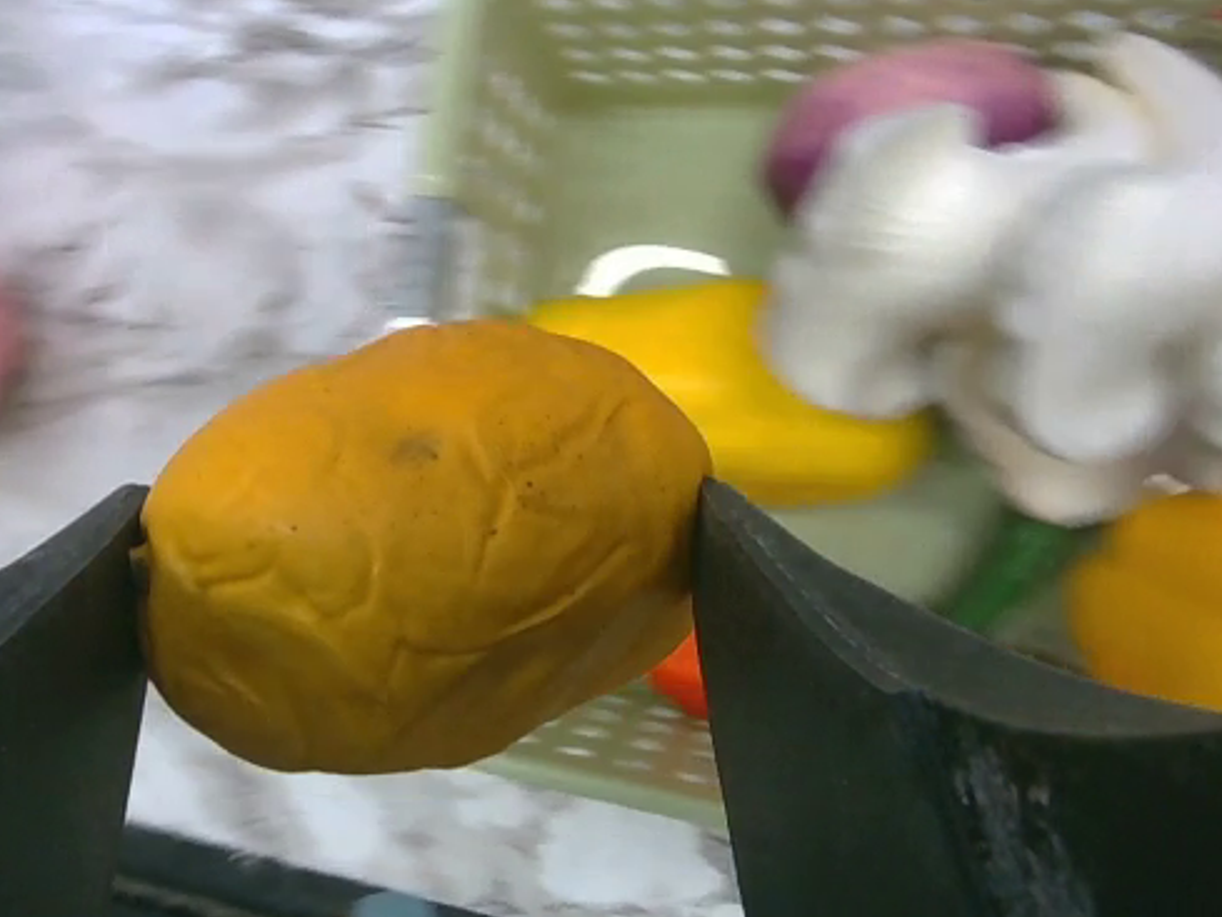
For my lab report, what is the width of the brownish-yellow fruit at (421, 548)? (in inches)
~2.8 inches

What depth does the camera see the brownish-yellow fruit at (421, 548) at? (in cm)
~11.1 centimetres

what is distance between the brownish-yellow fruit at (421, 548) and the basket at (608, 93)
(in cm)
~24.5 centimetres

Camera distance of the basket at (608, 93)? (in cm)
~32.2 centimetres

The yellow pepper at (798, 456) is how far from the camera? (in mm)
~256 millimetres

